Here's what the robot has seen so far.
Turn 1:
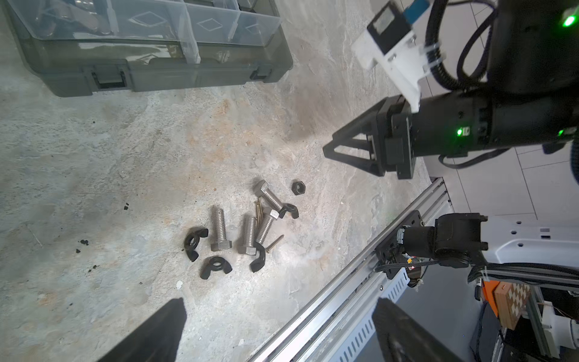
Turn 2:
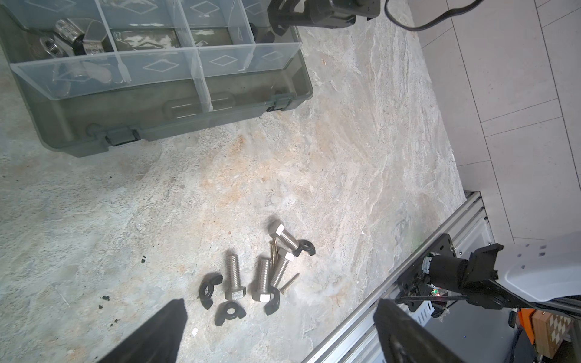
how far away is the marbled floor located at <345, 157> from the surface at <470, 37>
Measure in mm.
464 millimeters.
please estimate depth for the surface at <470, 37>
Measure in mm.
495 millimeters.
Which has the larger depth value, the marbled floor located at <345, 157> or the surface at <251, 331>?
The marbled floor located at <345, 157>.
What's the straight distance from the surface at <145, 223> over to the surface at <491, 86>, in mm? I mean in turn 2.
773 millimeters.
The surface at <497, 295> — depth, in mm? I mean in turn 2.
341 millimeters.
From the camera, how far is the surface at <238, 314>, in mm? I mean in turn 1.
274 millimeters.
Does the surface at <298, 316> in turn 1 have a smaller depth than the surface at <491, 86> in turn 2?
Yep.
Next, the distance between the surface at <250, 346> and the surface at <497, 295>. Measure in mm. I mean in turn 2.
416 millimeters.
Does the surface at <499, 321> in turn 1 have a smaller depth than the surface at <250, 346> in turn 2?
Nope.
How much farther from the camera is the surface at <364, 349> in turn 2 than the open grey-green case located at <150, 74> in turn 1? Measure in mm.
136 millimeters.
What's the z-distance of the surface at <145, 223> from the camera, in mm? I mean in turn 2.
236 millimeters.
